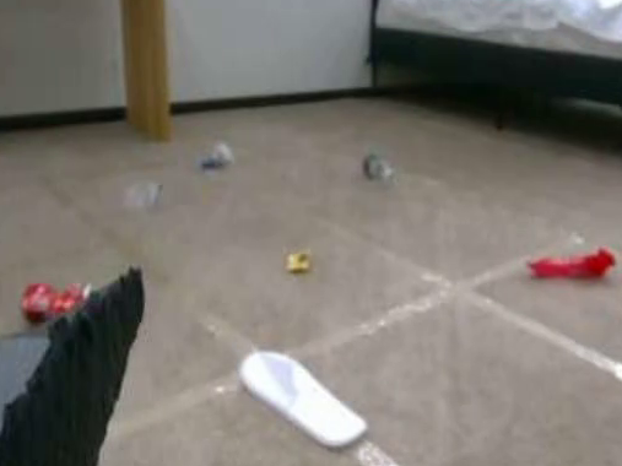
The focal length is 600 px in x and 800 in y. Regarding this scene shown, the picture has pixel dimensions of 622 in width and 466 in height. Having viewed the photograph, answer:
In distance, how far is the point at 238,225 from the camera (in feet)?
5.713

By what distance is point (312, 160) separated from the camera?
242.3cm

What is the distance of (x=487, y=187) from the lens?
86.42 inches

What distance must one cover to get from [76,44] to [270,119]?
927 millimetres

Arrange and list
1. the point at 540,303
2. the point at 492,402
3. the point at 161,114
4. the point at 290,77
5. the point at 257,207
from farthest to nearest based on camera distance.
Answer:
the point at 290,77 > the point at 161,114 > the point at 257,207 > the point at 540,303 > the point at 492,402

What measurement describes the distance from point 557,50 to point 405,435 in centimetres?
243.8

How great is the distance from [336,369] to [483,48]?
2.517 metres

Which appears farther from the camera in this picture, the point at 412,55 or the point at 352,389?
the point at 412,55

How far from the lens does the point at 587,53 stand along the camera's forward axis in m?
2.798

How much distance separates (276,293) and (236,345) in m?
0.228

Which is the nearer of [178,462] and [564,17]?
[178,462]

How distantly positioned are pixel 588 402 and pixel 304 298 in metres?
0.611

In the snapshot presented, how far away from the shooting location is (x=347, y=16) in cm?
367.6

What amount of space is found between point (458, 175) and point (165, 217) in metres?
1.146

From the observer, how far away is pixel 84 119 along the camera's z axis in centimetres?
282.2

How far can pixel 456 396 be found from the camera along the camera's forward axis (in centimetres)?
102.6

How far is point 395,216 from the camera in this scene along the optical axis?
1.859 m

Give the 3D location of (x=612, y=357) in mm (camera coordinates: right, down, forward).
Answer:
(605, 187, 1153)

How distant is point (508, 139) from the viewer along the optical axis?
2.963m

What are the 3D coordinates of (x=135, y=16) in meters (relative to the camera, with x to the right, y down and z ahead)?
(-0.739, -0.684, 2.623)

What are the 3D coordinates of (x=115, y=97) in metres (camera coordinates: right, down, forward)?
(-0.913, -0.474, 2.896)

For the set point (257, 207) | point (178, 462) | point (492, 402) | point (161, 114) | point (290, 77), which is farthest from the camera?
point (290, 77)
